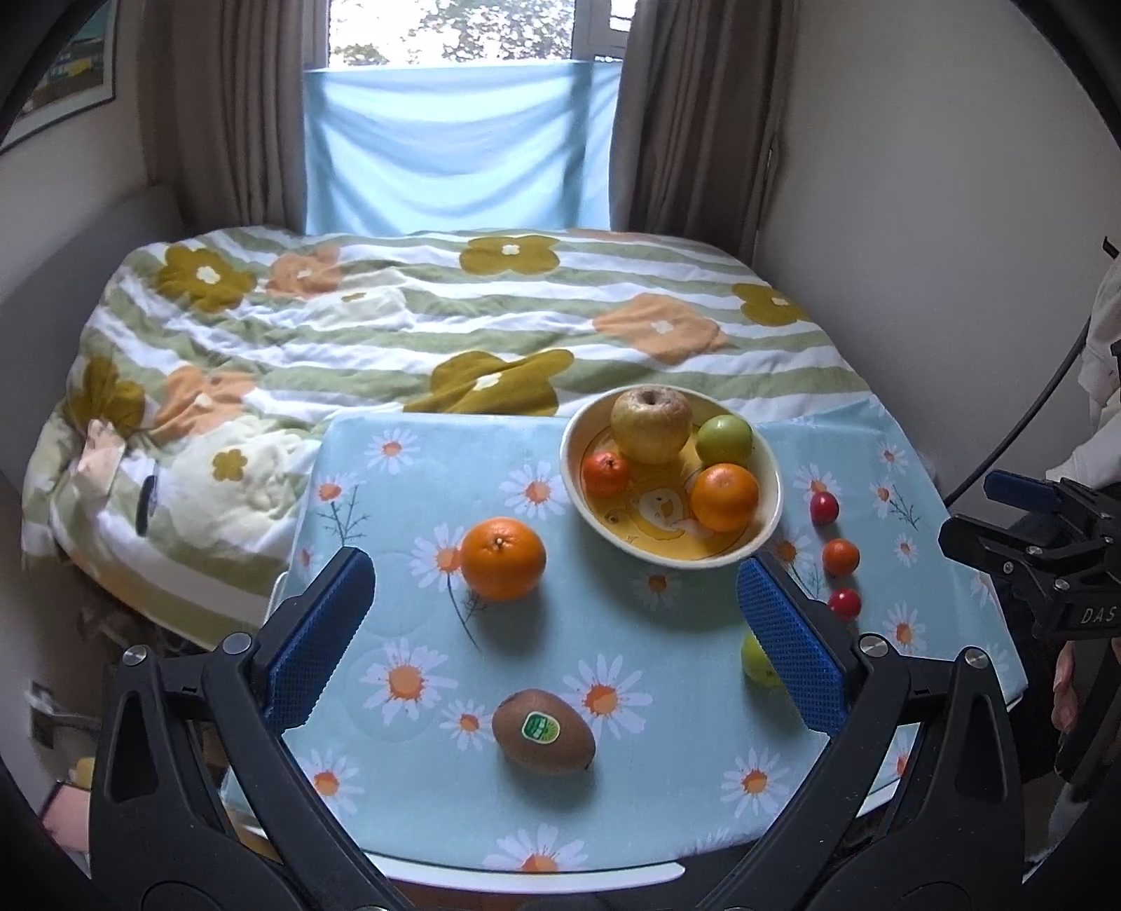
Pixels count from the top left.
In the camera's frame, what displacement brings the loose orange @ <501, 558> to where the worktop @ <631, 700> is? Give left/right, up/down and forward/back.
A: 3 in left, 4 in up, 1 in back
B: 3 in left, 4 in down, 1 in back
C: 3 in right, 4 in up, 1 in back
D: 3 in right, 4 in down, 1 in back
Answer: D
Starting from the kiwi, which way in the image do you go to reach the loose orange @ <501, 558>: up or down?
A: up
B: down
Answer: A
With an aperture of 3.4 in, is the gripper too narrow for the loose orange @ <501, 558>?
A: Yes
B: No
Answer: B
